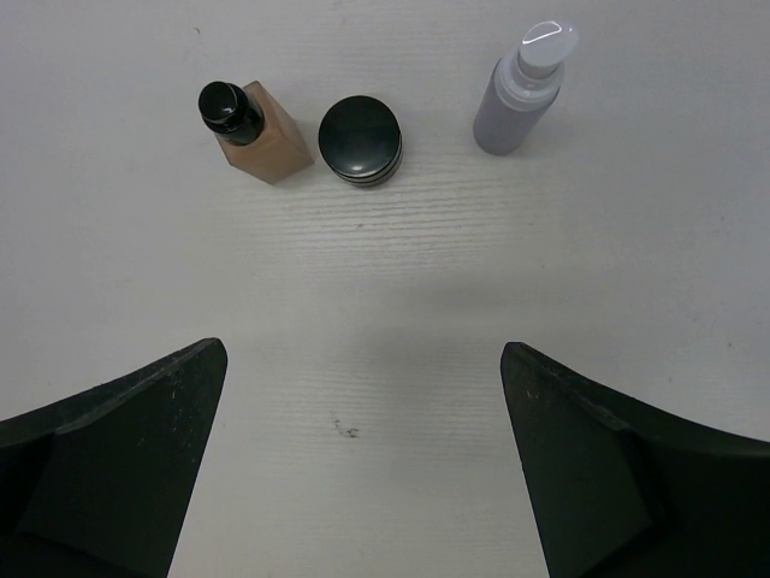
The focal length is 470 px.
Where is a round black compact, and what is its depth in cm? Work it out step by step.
Position in the image: (360, 141)
Opposite edges: (332, 170), (392, 110)
Span in the image = sqrt((392 - 332)**2 + (170 - 110)**2) = 85 px
True span ~ 4.4 cm
Distance = focal length * true span / span in the image = 470 * 4.4 / 85 = 24.3 cm
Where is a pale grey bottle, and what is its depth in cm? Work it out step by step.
Position in the image: (520, 96)
Opposite edges: (493, 70), (553, 101)
Span in the image = sqrt((553 - 493)**2 + (101 - 70)**2) = 68 px
True span ~ 2.9 cm
Distance = focal length * true span / span in the image = 470 * 2.9 / 68 = 20.0 cm
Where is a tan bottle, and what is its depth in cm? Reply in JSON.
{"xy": [259, 130], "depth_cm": 21.6}
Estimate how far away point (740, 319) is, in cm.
27.2
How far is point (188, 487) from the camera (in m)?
0.123
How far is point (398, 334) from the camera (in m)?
0.290
